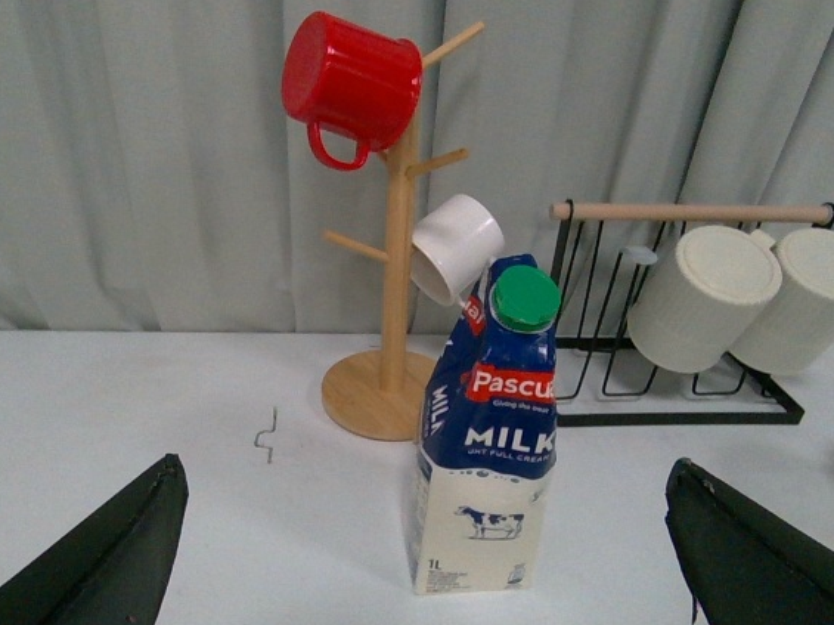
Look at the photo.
Within 2 cm, is the end effector aimed at the cup at (350, 77)? Answer: no
From the fingertips, how far forward (along the gripper axis) is the cup at (350, 77) (cm)? Leave out the unit. Answer: 31
